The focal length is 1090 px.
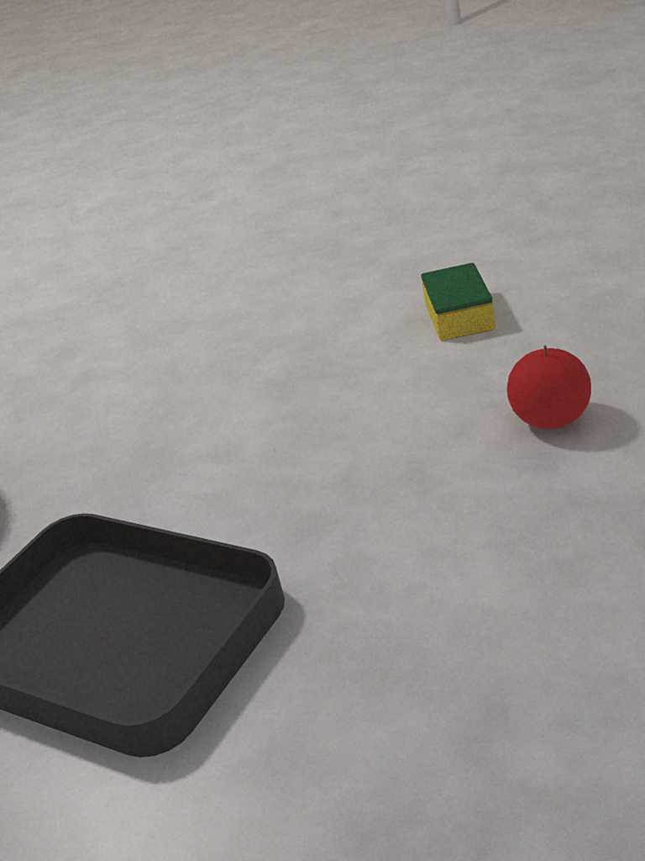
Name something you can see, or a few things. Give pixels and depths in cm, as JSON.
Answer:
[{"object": "sponge", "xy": [458, 301], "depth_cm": 116.3}]

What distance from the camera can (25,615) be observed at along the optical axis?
920mm

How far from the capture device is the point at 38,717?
2.659ft

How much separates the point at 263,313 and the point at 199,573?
1.558ft

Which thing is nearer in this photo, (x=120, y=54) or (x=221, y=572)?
(x=221, y=572)

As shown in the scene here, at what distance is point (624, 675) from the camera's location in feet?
2.454

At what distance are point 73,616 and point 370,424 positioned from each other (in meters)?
0.341

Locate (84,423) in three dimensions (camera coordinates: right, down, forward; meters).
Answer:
(-0.256, -0.008, 1.177)

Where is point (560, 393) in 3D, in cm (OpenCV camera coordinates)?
(20.9, -3.3, 96.1)

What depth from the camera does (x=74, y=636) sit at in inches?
34.84

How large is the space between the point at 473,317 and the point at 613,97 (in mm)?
741

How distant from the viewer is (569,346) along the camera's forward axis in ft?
3.671

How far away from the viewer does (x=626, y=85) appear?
5.748 ft

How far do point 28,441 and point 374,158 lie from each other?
0.785 meters

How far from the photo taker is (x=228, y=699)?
799mm

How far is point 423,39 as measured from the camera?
221.3 centimetres

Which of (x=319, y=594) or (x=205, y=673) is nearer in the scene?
(x=205, y=673)

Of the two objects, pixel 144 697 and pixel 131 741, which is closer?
pixel 131 741
